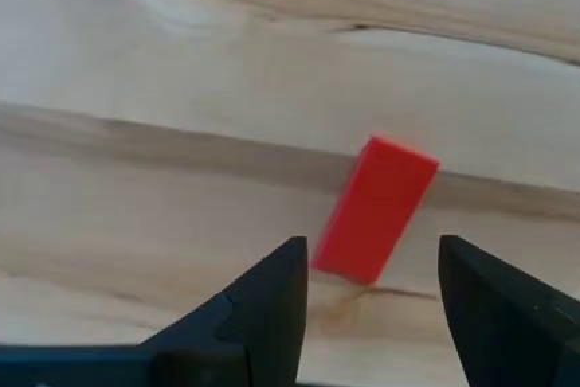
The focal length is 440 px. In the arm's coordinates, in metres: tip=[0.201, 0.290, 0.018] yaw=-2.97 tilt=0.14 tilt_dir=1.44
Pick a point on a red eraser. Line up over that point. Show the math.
Red eraser: pixel (376, 207)
Spot straight below the gripper: (377, 210)
Offset right in the picture ≈ 0.000 m
Offset up in the picture ≈ 0.001 m
Picture right, in the arm's axes = (cos(yaw), sin(yaw)) = (cos(-2.97), sin(-2.97)) = (-0.985, -0.171)
Picture up, in the arm's axes = (-sin(yaw), cos(yaw)) = (0.171, -0.985)
Move = offset right * picture right + offset up * picture up = 0.000 * (-0.985, -0.171) + 0.001 * (0.171, -0.985) = (0.000, -0.001) m
Goal = tip + move = (0.201, 0.290) + (0.000, -0.001) = (0.201, 0.289) m
Distance to move = sqrt(0.000^2 + (-0.001)^2) = 0.001 m
Already lined up (within 0.02 m)? 0.001 < 0.02, so yes
